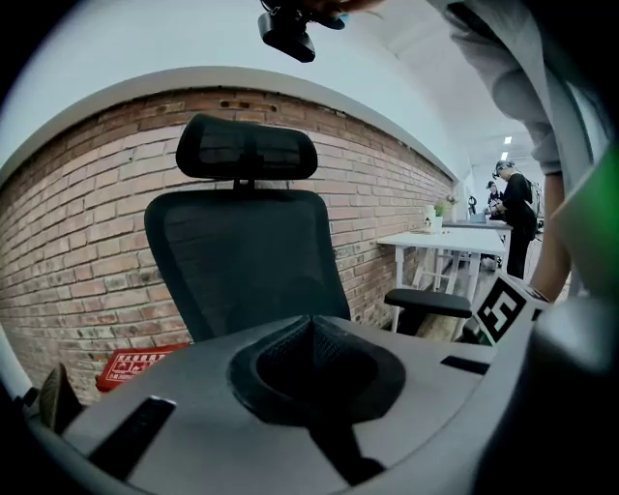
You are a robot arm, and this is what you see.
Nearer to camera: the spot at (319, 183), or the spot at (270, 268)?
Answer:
the spot at (270, 268)
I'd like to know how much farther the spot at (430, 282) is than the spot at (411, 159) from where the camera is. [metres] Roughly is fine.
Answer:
around 0.24 meters
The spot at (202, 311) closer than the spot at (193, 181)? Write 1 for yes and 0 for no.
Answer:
1
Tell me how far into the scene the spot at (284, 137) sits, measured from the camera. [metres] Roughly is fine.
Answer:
around 0.40 meters
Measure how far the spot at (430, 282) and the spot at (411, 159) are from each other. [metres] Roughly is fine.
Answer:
around 1.48 meters
